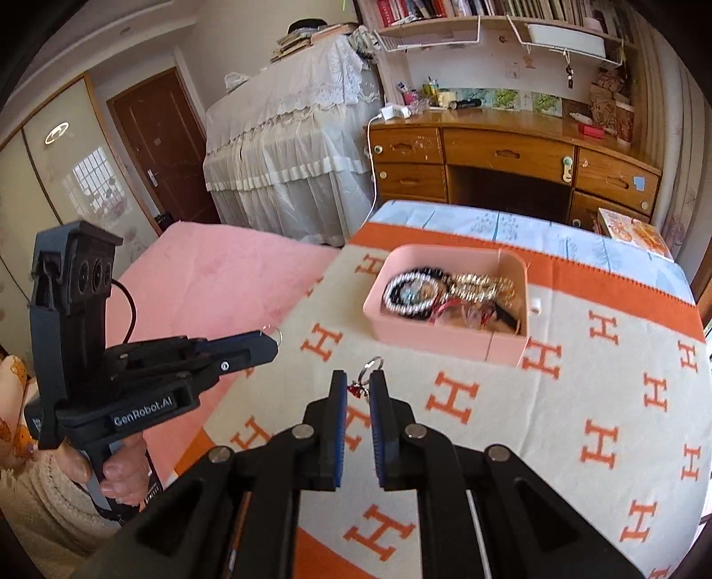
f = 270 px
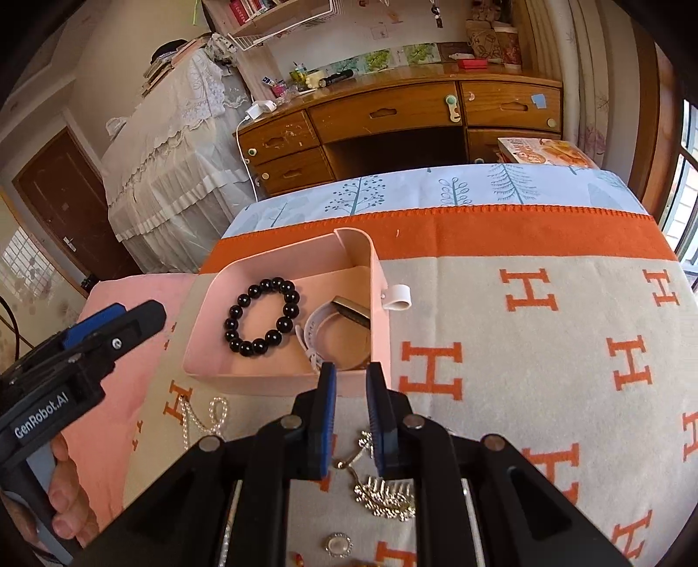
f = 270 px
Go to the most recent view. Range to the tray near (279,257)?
Approx. 25.4cm
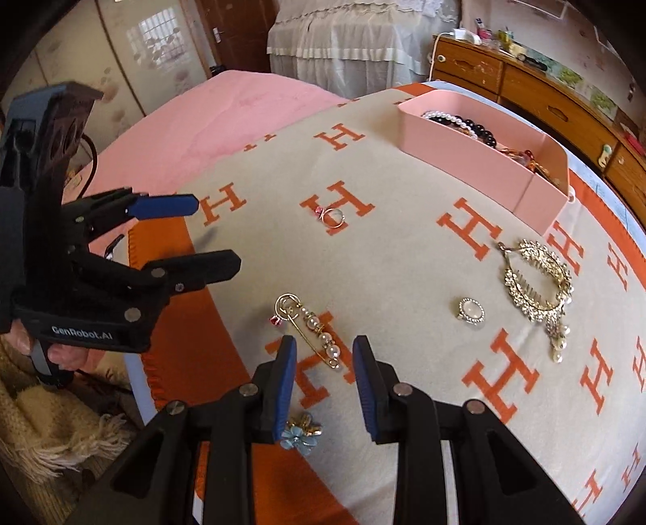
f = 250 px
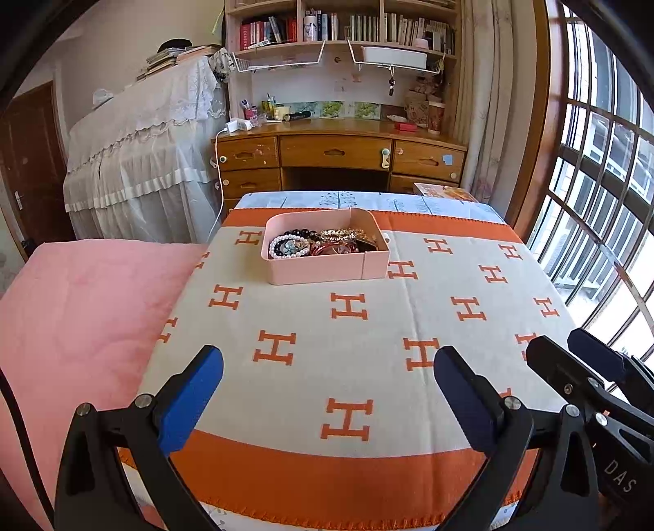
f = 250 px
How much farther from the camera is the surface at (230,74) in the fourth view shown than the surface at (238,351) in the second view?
67.9cm
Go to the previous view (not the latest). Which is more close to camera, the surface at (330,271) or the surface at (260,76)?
The surface at (330,271)
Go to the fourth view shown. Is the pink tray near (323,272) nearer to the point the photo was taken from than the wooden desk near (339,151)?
Yep
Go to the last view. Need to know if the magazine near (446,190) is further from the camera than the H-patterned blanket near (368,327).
Yep
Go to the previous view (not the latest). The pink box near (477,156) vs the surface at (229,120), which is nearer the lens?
The pink box near (477,156)
